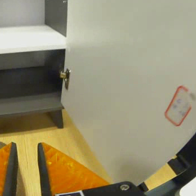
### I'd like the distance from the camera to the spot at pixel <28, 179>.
40.0 cm

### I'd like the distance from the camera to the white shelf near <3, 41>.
38.1 cm

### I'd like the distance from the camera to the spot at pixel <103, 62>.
31.6 cm

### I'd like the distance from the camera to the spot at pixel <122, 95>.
29.3 cm

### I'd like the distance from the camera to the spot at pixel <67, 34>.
40.0 cm

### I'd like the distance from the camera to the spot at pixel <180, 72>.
19.4 cm

